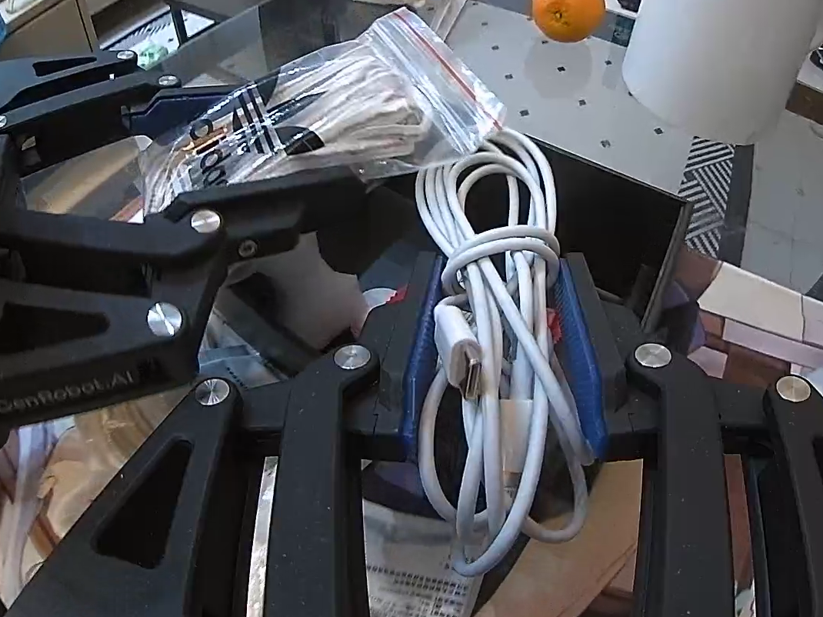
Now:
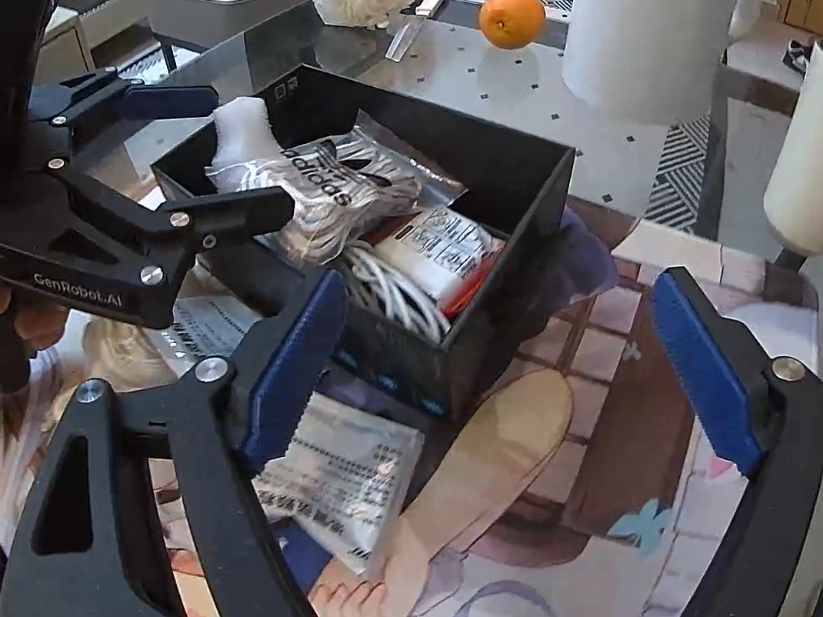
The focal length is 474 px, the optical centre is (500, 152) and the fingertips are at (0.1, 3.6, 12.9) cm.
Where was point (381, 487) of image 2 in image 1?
[453, 598]
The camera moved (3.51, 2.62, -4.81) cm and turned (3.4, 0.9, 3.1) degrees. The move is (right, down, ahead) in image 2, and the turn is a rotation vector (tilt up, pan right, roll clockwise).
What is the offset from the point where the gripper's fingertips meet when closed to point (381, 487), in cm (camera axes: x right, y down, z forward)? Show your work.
In image 1: (453, 598)
Lens distortion: too large to triangulate
Depth ≈ 14.1 cm
Right of the camera ≈ -4.5 cm
Down from the camera ≈ 12.6 cm
From the fingertips = (right, down, depth) − fingertips = (-4.5, 12.6, 14.1) − (0.1, 3.6, 12.9) = (-4.6, 9.0, 1.2) cm
If I closed now, would that point be between the fingertips? no
